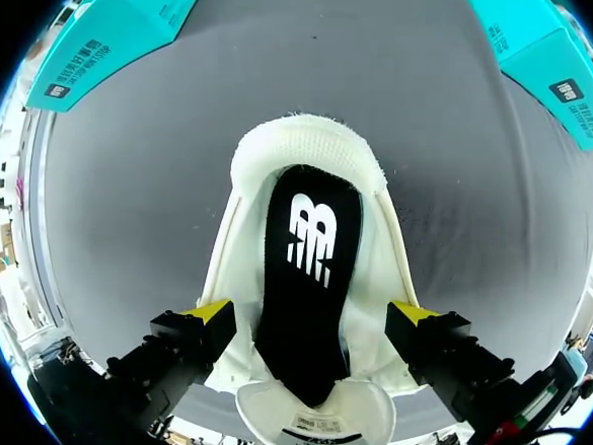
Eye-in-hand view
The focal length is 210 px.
Looking through the camera, the black insole near (311,271) is about 133 millimeters away.
Relative to the camera, the surface at (270,46) sits at a depth of 149 millimeters.
In this image, the depth of the surface at (257,328) is roughly 140 millimeters.
Along the camera's viewing axis, the surface at (263,235) is 132 millimeters out.
